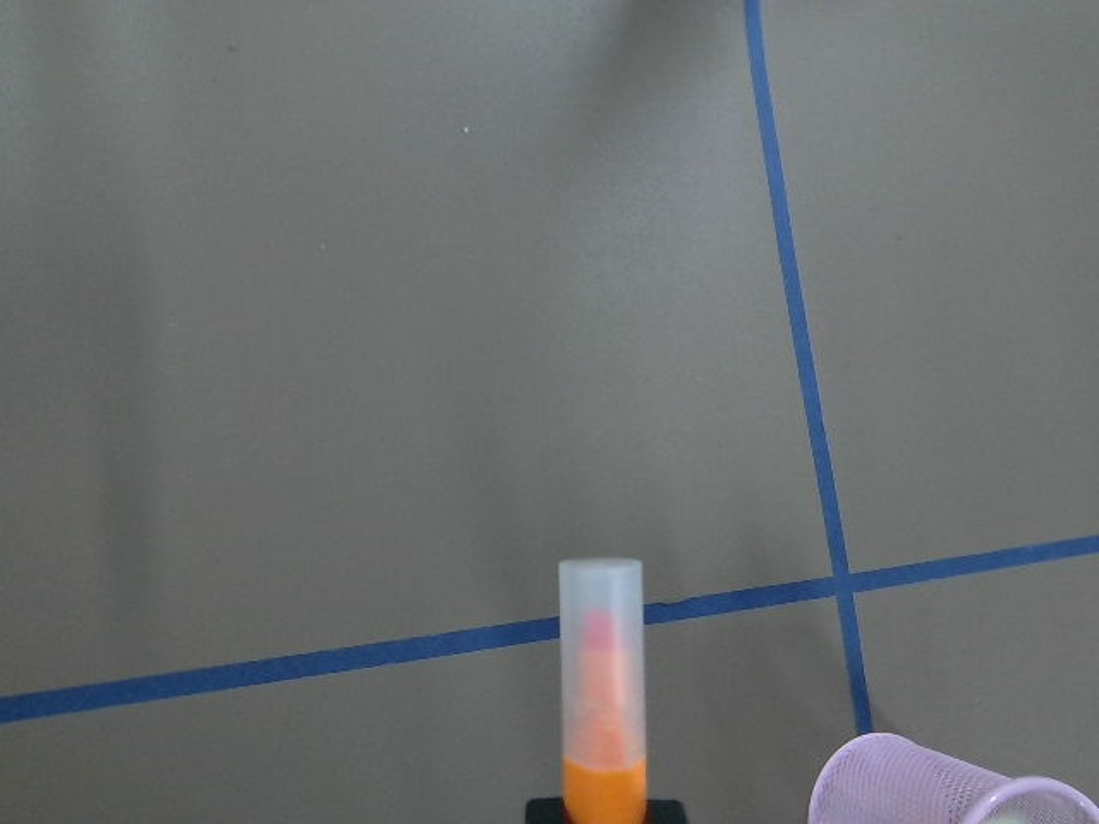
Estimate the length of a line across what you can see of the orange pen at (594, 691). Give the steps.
Physical span ≈ 1.7 cm
Edge pixels: (562, 692), (645, 690)
Apparent span = √((645 - 562)² + (692 - 690)²) = 83 px
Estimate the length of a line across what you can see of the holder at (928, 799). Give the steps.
Physical span ≈ 10.7 cm
Edge pixels: (818, 778), (1050, 778)
Apparent span = 1050 - 818 = 232 px
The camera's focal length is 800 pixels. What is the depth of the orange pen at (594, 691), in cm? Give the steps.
Distance = focal length × physical span / apparent span = 800 × 1.7 / 83 = 16.4 cm
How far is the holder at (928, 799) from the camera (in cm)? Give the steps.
Distance = focal length × physical span / apparent span = 800 × 10.7 / 232 = 36.9 cm
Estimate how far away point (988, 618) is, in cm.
43.6
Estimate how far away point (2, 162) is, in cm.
34.2
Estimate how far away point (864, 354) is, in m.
0.439
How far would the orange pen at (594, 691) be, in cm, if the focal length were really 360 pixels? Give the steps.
Distance = focal length × physical span / apparent span = 360 × 1.7 / 83 = 7.4 cm
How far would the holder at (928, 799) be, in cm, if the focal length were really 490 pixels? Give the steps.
Distance = focal length × physical span / apparent span = 490 × 10.7 / 232 = 22.6 cm
